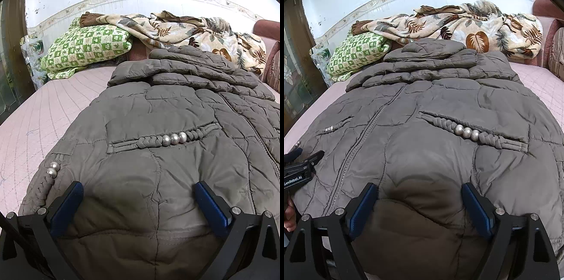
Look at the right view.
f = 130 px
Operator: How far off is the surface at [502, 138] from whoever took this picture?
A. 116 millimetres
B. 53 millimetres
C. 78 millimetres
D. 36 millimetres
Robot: A. 116 millimetres
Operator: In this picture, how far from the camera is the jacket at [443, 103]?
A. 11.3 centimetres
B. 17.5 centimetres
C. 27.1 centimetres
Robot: B. 17.5 centimetres
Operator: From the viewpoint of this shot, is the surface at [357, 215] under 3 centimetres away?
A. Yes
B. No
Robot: B. No
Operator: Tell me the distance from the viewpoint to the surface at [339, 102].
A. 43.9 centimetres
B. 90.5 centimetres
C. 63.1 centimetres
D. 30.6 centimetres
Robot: D. 30.6 centimetres
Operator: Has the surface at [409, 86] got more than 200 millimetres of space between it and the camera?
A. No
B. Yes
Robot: B. Yes
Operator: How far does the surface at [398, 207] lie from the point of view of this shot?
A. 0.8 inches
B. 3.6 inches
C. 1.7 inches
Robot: B. 3.6 inches
